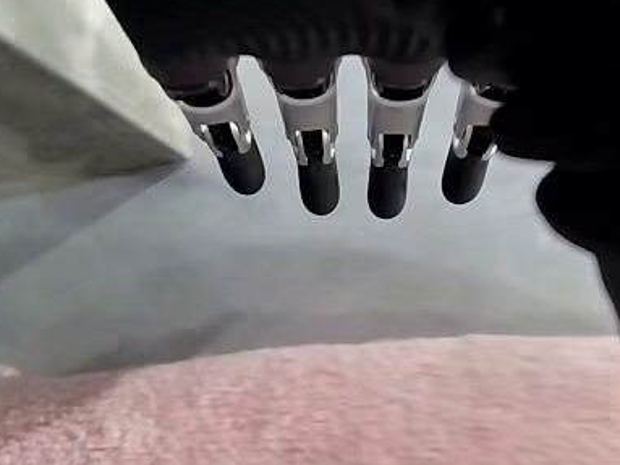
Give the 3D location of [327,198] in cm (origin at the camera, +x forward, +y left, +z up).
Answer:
(16.1, -0.6, 1.0)

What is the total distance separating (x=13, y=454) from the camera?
17.0 cm

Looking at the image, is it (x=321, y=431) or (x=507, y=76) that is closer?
(x=507, y=76)

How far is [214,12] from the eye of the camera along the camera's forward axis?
0.263ft

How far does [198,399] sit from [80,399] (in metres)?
0.043

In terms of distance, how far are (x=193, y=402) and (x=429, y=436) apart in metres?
0.080

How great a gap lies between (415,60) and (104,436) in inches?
6.00

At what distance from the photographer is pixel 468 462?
0.151 m

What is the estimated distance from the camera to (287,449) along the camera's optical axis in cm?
15.9

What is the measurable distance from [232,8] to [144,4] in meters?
0.012

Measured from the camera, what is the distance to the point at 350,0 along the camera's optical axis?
7.3 centimetres

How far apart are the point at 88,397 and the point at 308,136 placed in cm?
12.0

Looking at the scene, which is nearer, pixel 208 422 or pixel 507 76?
pixel 507 76

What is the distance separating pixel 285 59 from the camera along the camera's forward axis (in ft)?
0.294

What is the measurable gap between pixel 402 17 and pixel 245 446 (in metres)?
0.137

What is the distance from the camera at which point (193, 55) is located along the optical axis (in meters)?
0.092

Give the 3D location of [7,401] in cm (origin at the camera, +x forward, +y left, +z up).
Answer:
(19.1, 10.8, -6.1)

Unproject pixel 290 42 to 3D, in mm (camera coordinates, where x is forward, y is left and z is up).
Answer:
(85, 3, 30)

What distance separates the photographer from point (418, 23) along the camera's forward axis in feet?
0.230

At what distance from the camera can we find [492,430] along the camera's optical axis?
15.6 centimetres
